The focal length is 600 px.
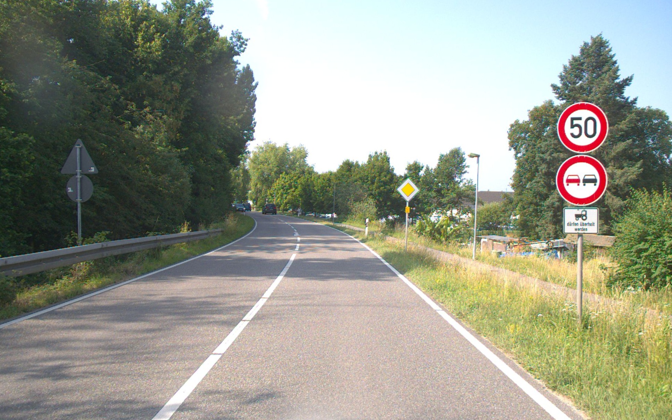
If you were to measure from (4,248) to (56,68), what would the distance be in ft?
20.0

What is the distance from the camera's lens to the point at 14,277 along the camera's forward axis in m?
9.28

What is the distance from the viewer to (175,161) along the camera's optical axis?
32538 millimetres

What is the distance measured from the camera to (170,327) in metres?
8.03

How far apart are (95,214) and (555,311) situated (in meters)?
23.7

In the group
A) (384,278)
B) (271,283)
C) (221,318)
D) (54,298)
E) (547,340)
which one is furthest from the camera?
(384,278)

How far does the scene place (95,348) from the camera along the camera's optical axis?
6.83 metres

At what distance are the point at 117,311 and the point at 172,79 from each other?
31.9 metres

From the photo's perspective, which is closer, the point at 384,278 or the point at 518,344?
the point at 518,344

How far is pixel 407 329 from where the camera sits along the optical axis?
324 inches

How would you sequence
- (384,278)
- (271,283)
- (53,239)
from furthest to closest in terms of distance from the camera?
(53,239), (384,278), (271,283)

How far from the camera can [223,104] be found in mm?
45913

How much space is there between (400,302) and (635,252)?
721 cm

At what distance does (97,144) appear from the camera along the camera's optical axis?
28.9m

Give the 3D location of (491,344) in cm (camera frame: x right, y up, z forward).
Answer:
(194, -161, 746)

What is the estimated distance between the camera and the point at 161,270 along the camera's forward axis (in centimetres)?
1552

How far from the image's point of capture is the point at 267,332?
7907 mm

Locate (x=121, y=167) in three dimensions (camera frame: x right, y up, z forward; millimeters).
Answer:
(-9070, 1713, 25204)

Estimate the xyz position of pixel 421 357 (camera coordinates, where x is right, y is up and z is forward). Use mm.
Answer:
(951, -1564, 6631)

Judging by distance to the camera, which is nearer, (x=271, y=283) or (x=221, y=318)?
(x=221, y=318)

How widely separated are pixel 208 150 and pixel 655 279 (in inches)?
1382

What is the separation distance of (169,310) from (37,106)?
13394 mm
